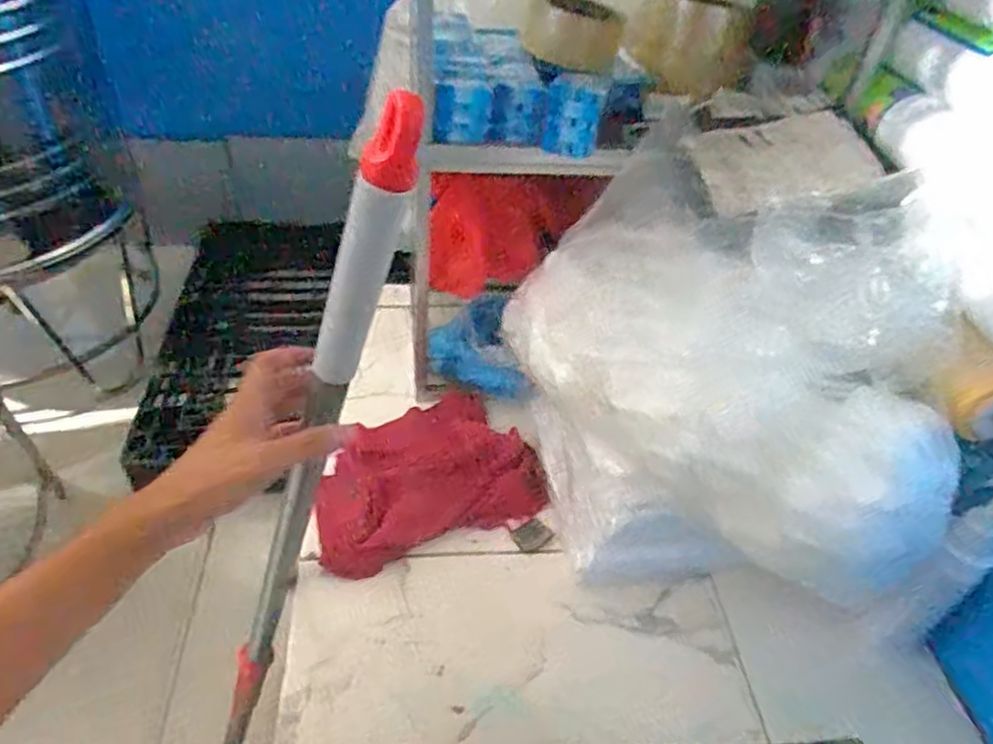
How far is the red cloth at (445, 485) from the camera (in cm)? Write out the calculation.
Opposite edges: (316, 528), (534, 449)
Real size ≈ 25.0 cm
Size in the image = √((534 - 316)² + (528 - 449)²) = 232 px
Focal length ≈ 690 px
Distance from the camera = focal length · real size / size in the image = 690 · 25.0 / 232 = 74.4 cm
